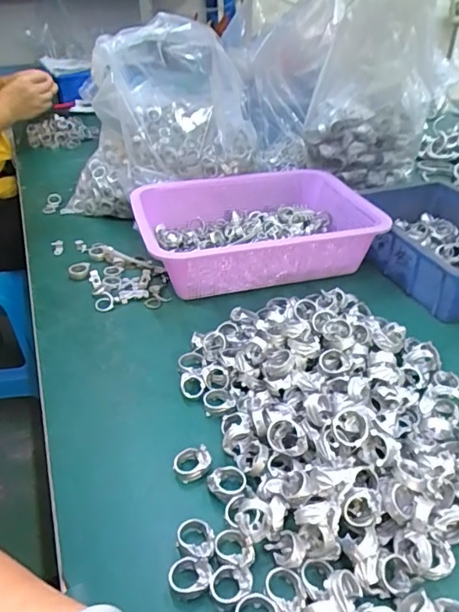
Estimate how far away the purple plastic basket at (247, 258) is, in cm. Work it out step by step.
Edge pixels: (145, 247), (385, 213)
Real size ≈ 32.9 cm
Size in pixels = √((385 − 145)² + (247 − 213)²) = 242 px
Focal length ≈ 480 px
Distance = focal length × real size ÷ size in pixels = 480 × 32.9 ÷ 242 = 65.3 cm
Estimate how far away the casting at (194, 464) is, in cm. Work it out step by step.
Edge pixels: (174, 473), (210, 455)
Real size ≈ 3.2 cm
Size in pixels = √((210 − 174)² + (473 − 455)²) = 40 px
Distance = focal length × real size ÷ size in pixels = 480 × 3.2 ÷ 40 = 38.4 cm
